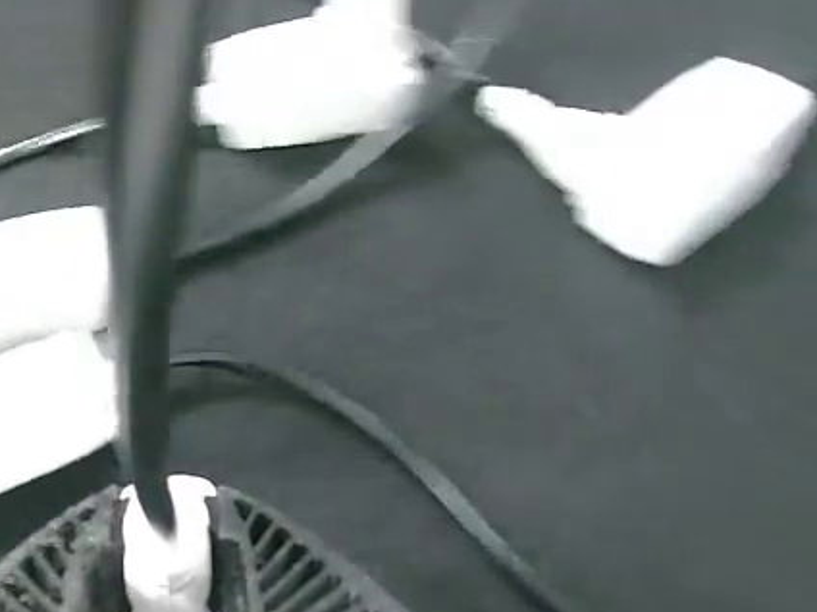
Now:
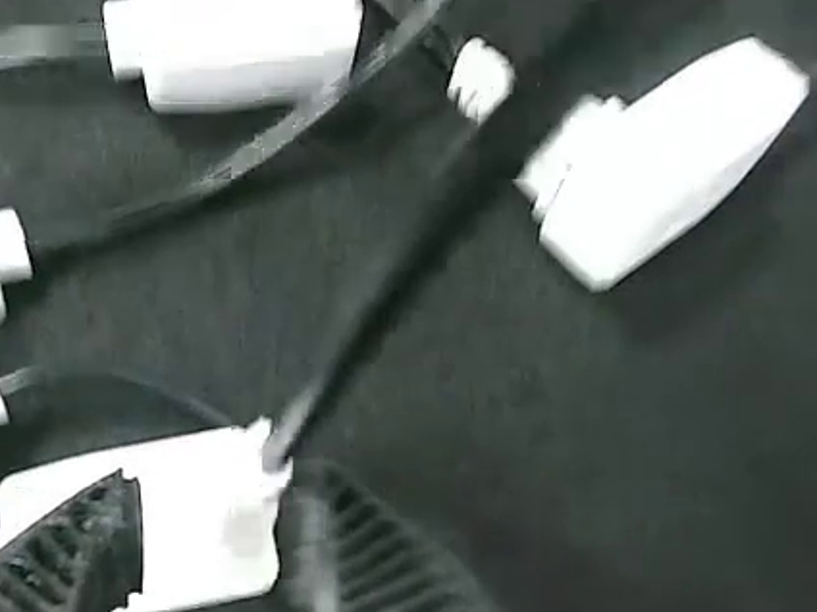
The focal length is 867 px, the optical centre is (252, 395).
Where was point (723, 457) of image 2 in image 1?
[779, 406]
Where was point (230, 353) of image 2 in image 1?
[320, 339]
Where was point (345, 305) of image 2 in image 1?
[420, 294]
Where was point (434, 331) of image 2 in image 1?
[501, 312]
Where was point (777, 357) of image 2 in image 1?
out of view
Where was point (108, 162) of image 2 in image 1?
[209, 191]
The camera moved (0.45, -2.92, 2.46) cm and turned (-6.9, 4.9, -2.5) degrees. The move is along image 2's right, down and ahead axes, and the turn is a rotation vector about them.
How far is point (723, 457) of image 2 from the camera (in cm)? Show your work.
In image 1: (779, 406)
Lens distortion: small
With the camera's turn undone = (779, 406) rotated by (6.9, -4.9, 2.5) degrees = (685, 324)
Parallax in y = 324 − 457 = -133 px
Pixels from centre = 324 − 395 = -71 px
Depth = (focal length × move down − pixels from centre × move ahead) / parallax = (867 × (-2.92) − (-71) × 2.46) / (-133) = (-2531.64 − (-174.66)) / (-133) = -2356.98 / (-133) = 17.7 cm
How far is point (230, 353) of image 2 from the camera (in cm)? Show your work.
In image 1: (320, 339)
Lens distortion: small
With the camera's turn undone = (320, 339) rotated by (6.9, -4.9, 2.5) degrees = (251, 235)
Parallax in y = 235 − 353 = -118 px
Pixels from centre = 235 − 395 = -160 px
Depth = (focal length × move down − pixels from centre × move ahead) / parallax = (867 × (-2.92) − (-160) × 2.46) / (-118) = (-2531.64 − (-393.6)) / (-118) = -2138.04 / (-118) = 18.1 cm
